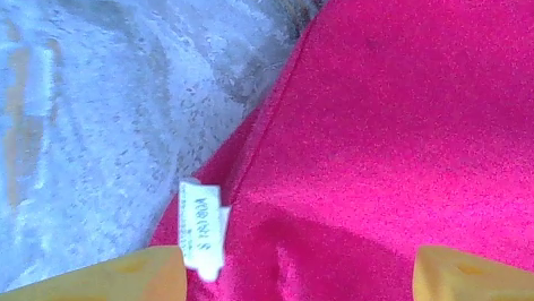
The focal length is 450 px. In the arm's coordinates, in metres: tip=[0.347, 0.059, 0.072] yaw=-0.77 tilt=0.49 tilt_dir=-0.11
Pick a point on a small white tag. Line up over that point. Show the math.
Small white tag: at (203, 228)
Going straight down, the gripper lands at: (240, 198)
Offset right in the image ≈ -0.012 m
Offset up in the image ≈ -0.006 m
Image right, in the arm's axes = (cos(yaw), sin(yaw)) = (cos(-0.77), sin(-0.77)) = (0.718, -0.696)
Image up, in the arm's axes = (-sin(yaw), cos(yaw)) = (0.696, 0.718)
Move = offset right × image right + offset up × image up = -0.012 × (0.718, -0.696) + (-0.006) × (0.696, 0.718) = (-0.013, 0.004) m
Goal = tip + move = (0.347, 0.059) + (-0.013, 0.004) = (0.334, 0.063) m
Length of the move = √((-0.013)² + 0.004²) = 0.014 m
Lined up before the move (within 0.02 m)? 0.014 < 0.02, so yes
